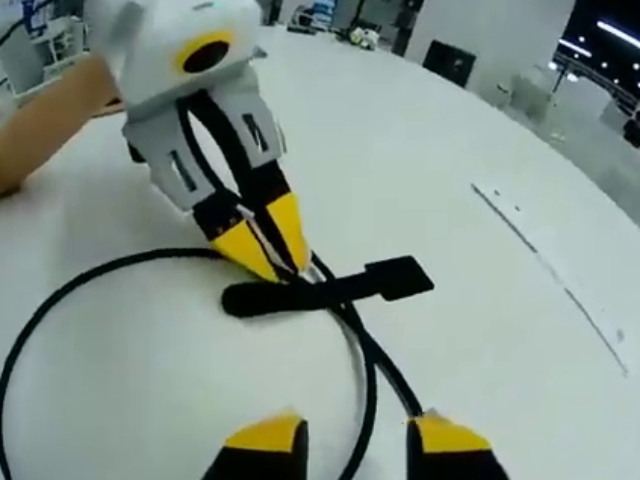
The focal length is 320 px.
Can you tell how far the strap seen at column 388, row 282 is from the camera? A rough figure will do.
Answer: 9 inches
Depth to the table seen at column 577, row 439, please. A rough figure will do.
Answer: 5 inches
Need depth of the spot at pixel column 584, row 112 from the camera. A rough figure will do.
Answer: 62 inches
Which one is more in the foreground, the spot at pixel column 509, row 238 or the spot at pixel column 471, row 73?
Answer: The spot at pixel column 509, row 238
is the spot at pixel column 427, row 62 more distant from the lens than the spot at pixel column 486, row 427
Yes or no?
Answer: Yes
what is distance of the spot at pixel column 607, row 382 to the camera
A rough figure will do.
Answer: 7 inches
